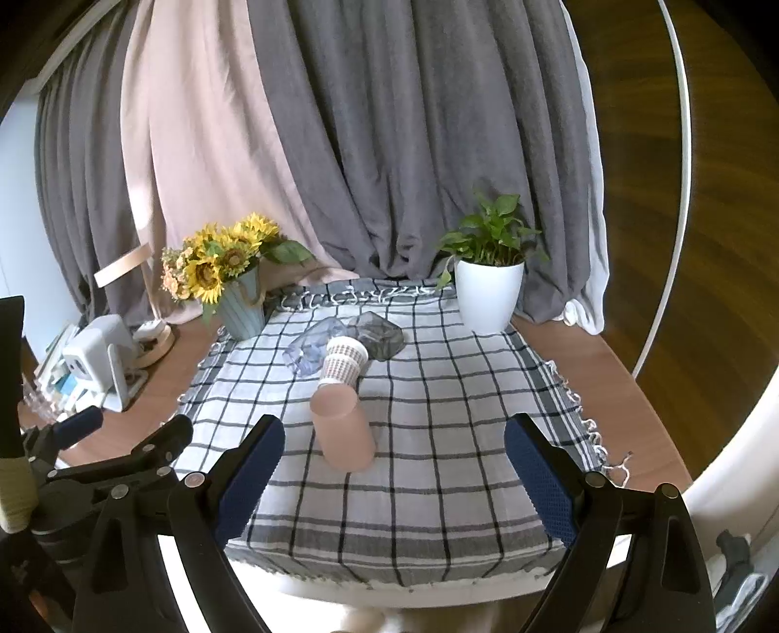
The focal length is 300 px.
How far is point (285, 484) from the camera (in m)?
0.343
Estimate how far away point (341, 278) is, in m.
0.768
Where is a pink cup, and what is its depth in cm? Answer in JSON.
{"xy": [342, 427], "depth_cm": 31.7}
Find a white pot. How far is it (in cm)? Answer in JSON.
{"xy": [488, 291], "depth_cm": 52.7}
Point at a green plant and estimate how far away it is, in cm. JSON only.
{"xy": [474, 247], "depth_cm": 52.8}
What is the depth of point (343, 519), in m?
0.301
